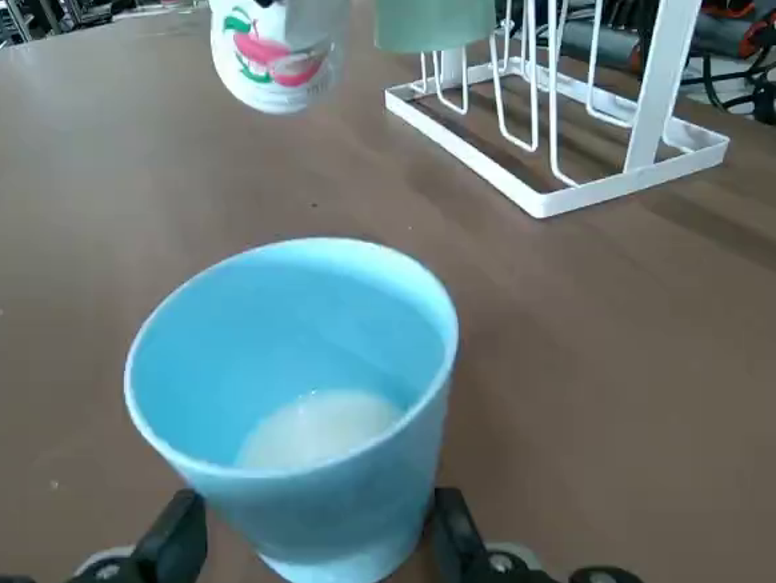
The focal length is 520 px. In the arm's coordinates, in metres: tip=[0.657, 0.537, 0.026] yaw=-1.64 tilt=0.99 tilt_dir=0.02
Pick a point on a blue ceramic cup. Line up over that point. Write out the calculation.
Blue ceramic cup: pixel (303, 398)
Going straight down, the gripper lands at: (333, 534)
Error right in the picture ≈ -0.008 m
Error up in the picture ≈ 0.038 m
Picture right, in the arm's axes = (cos(yaw), sin(yaw)) = (cos(-1.64), sin(-1.64)) = (-0.069, -0.998)
Picture up, in the arm's axes = (-sin(yaw), cos(yaw)) = (0.998, -0.069)
Move = error right * picture right + error up * picture up = -0.008 * (-0.069, -0.998) + 0.038 * (0.998, -0.069) = (0.038, 0.005) m
New position = tip + move = (0.657, 0.537) + (0.038, 0.005) = (0.695, 0.542) m
Distance to move = sqrt(0.038^2 + 0.005^2) = 0.038 m
Already lined up (within 0.02 m)? 0.038 >= 0.02, so no
